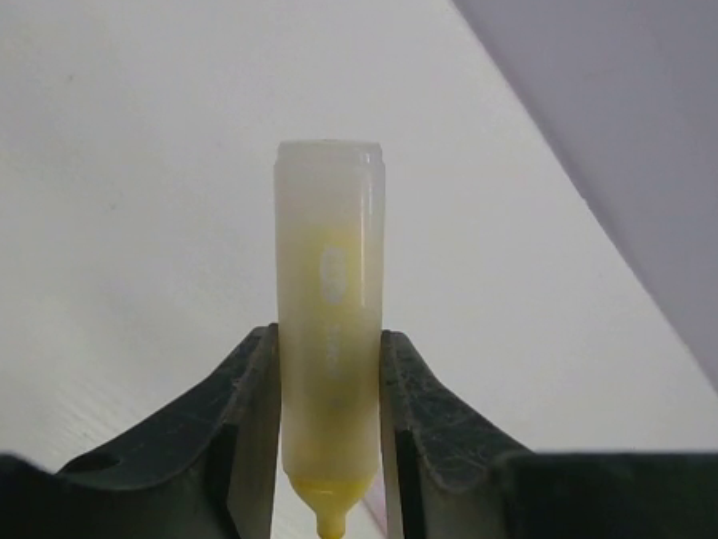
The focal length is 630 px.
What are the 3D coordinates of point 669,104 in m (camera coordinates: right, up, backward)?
(0.208, 0.110, -0.418)

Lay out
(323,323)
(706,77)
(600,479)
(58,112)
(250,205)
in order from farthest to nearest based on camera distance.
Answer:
(706,77)
(250,205)
(58,112)
(323,323)
(600,479)

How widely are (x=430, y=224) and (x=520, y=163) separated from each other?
11.2 cm

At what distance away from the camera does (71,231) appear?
268mm

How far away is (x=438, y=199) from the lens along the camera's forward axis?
411 millimetres

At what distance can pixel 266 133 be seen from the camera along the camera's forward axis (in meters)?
0.33

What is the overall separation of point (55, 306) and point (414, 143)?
9.31 inches

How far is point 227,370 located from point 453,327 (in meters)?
0.30

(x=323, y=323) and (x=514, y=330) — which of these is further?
(x=514, y=330)

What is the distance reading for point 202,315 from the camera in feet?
0.99

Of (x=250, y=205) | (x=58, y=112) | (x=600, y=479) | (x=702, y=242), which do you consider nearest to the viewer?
(x=600, y=479)

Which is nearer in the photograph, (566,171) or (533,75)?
(533,75)

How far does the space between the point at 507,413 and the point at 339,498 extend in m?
0.31

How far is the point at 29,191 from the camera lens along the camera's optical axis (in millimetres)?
259

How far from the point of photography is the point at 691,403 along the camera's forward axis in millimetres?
595

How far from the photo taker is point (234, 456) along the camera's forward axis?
85 millimetres

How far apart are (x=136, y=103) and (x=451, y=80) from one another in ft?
0.73

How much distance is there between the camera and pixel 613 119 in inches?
17.73

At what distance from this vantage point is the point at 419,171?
402 mm

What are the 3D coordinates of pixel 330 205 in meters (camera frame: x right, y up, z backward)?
(-0.006, 0.012, -0.123)

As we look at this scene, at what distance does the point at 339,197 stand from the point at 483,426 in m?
0.05

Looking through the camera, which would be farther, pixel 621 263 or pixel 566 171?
pixel 621 263

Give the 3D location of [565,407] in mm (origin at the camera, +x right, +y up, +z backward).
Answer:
(156, -104, -471)
